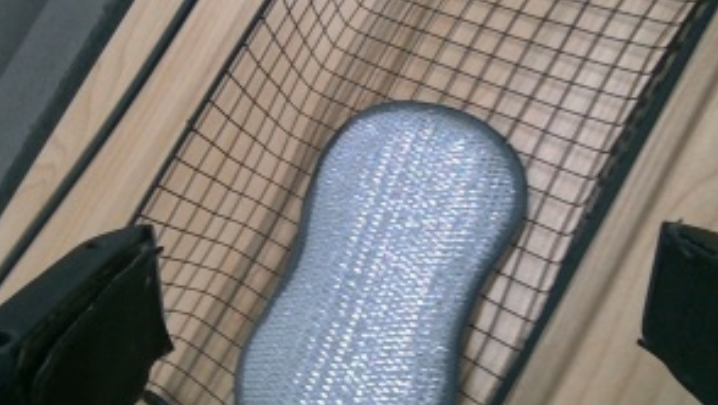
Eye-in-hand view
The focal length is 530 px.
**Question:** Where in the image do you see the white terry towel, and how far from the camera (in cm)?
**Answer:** can't see any white terry towel

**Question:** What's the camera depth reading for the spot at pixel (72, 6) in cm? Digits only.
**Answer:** 136.3

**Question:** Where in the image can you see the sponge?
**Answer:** (382, 289)

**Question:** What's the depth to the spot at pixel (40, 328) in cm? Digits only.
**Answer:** 6.0

